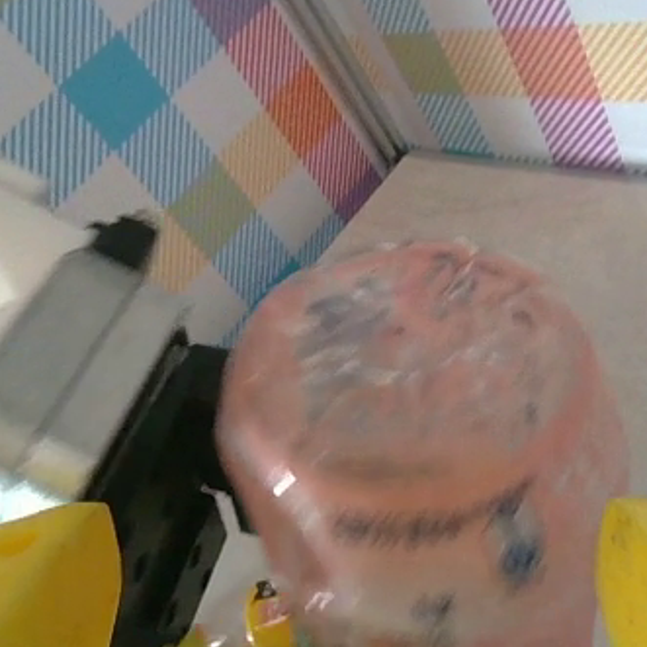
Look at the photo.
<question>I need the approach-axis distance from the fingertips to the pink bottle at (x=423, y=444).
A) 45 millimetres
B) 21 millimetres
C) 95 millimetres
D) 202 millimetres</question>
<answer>B) 21 millimetres</answer>
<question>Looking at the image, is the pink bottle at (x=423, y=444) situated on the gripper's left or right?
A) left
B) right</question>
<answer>B) right</answer>
